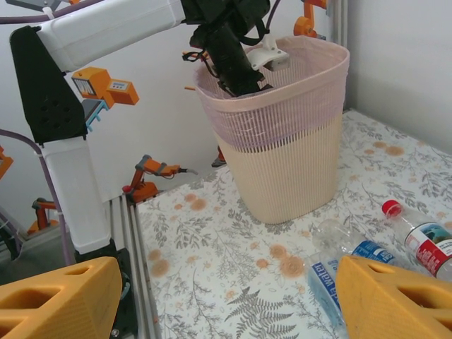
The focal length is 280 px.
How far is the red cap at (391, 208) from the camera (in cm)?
49.8
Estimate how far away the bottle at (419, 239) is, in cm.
43.0
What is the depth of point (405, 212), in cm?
50.8
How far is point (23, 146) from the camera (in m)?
0.65
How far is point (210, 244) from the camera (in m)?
0.59
